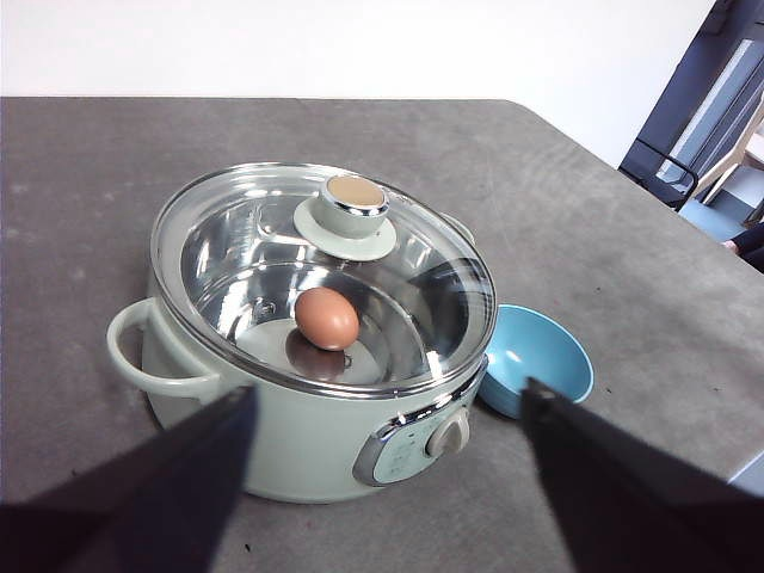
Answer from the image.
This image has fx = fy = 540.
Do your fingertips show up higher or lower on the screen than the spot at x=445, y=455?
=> higher
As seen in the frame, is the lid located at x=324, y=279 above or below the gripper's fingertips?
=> above
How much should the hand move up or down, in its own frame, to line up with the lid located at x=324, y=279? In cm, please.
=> 8.8 down
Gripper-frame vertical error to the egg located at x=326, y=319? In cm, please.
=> 9.4 down
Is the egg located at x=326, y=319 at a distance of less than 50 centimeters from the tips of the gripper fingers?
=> yes
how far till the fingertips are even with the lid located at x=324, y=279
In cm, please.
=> 33.2
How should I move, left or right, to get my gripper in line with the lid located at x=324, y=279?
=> left
